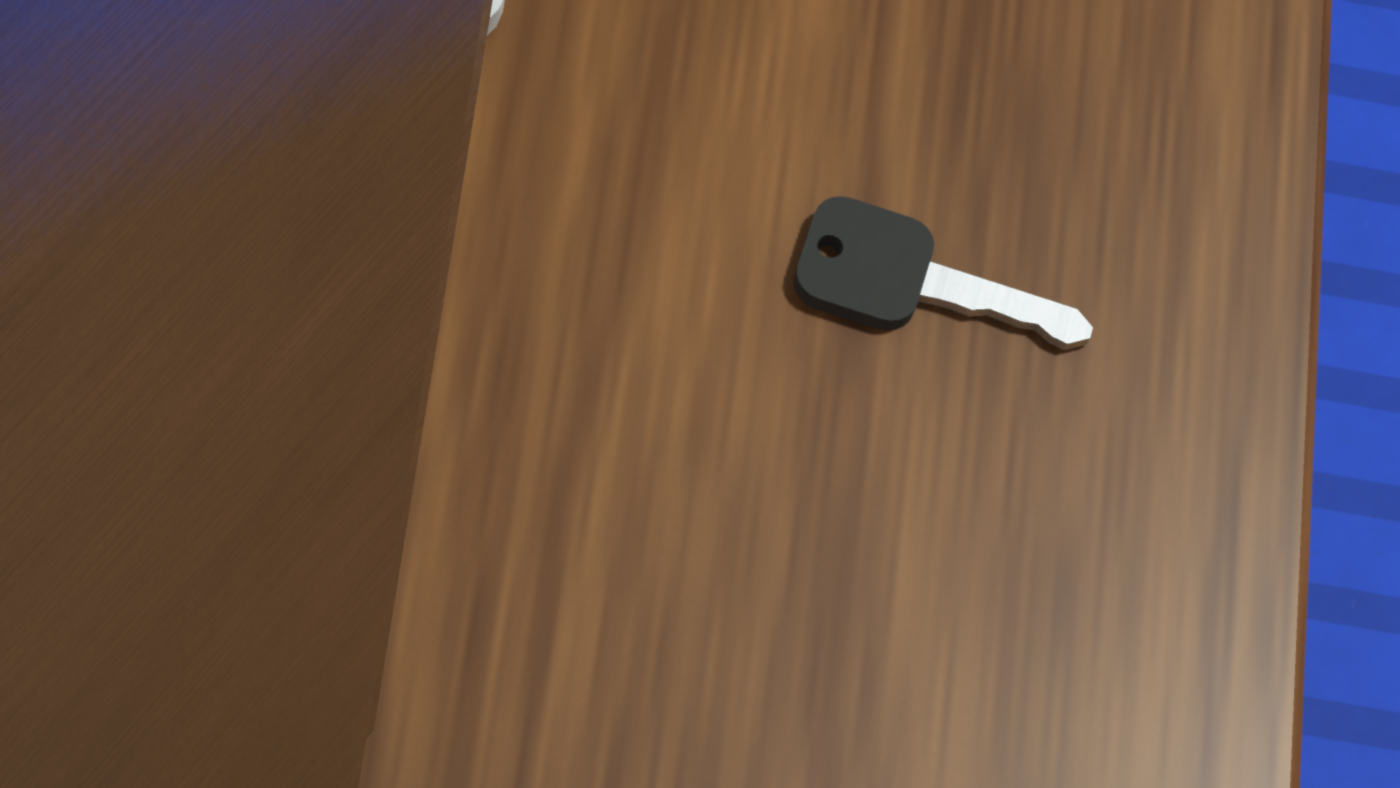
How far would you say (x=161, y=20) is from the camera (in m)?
0.277

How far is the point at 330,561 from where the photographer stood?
0.421m

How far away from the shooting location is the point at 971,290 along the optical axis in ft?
1.839

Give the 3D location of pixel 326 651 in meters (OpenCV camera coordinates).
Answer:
(-0.045, 0.031, 0.446)

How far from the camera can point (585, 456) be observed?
541 millimetres

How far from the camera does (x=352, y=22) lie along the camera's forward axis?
1.036 ft

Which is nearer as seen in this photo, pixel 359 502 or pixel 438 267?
pixel 438 267

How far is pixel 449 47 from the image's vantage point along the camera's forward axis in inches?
13.55

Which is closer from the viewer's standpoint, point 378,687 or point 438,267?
point 438,267

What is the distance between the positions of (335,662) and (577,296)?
0.114 metres

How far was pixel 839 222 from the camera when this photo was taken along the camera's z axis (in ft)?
1.846

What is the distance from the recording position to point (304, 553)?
409 mm

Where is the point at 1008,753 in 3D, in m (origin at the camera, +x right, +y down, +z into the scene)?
(0.044, 0.051, 0.527)

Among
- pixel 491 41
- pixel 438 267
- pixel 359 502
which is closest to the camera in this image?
pixel 438 267

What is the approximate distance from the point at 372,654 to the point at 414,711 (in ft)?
0.164

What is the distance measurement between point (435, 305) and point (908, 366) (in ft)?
0.521

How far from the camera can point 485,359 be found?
0.546 metres

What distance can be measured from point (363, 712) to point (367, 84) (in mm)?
171

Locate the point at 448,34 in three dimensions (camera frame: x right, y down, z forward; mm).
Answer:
(-23, -33, 342)

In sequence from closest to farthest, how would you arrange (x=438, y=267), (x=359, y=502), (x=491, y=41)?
(x=438, y=267), (x=359, y=502), (x=491, y=41)

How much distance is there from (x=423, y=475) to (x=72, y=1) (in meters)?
0.278

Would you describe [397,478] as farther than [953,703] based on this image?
No

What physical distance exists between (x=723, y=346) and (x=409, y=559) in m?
0.060
